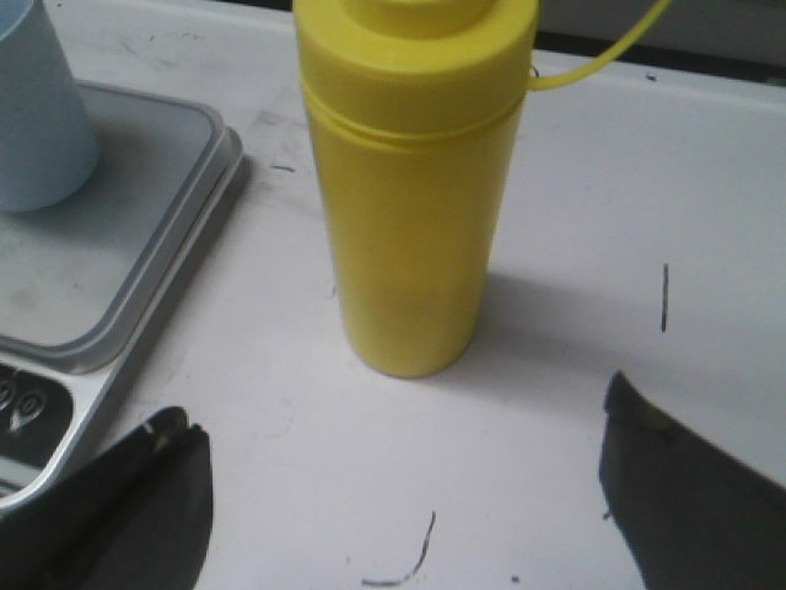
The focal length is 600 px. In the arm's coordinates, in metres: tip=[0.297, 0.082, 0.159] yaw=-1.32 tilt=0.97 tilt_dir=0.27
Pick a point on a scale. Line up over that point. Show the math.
Scale: at (91, 263)
Going straight down, the gripper lands at: (417, 576)
Gap right in the picture ≈ -0.136 m
Gap up in the picture ≈ 0.117 m
Picture right, in the arm's axes = (cos(yaw), sin(yaw)) = (cos(-1.32), sin(-1.32)) = (0.248, -0.969)
Picture up, in the arm's axes = (-sin(yaw), cos(yaw)) = (0.969, 0.248)
Move = gap right * picture right + gap up * picture up = -0.136 * (0.248, -0.969) + 0.117 * (0.969, 0.248) = (0.080, 0.161) m
Goal = tip + move = (0.297, 0.082) + (0.080, 0.161) = (0.377, 0.243) m
Distance to move = sqrt(0.080^2 + 0.161^2) = 0.180 m
Lined up to begin with (within 0.02 m)? 0.180 >= 0.02, so no
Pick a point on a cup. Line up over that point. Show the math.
Cup: at (47, 138)
Going straight down, the gripper lands at: (417, 576)
Gap right in the picture ≈ -0.144 m
Gap up in the picture ≈ 0.150 m
Picture right, in the arm's axes = (cos(yaw), sin(yaw)) = (cos(-1.32), sin(-1.32)) = (0.248, -0.969)
Picture up, in the arm's axes = (-sin(yaw), cos(yaw)) = (0.969, 0.248)
Move = gap right * picture right + gap up * picture up = -0.144 * (0.248, -0.969) + 0.150 * (0.969, 0.248) = (0.110, 0.177) m
Goal = tip + move = (0.297, 0.082) + (0.110, 0.177) = (0.407, 0.259) m
Distance to move = sqrt(0.110^2 + 0.177^2) = 0.208 m
Lined up to begin with (within 0.02 m)? 0.208 >= 0.02, so no
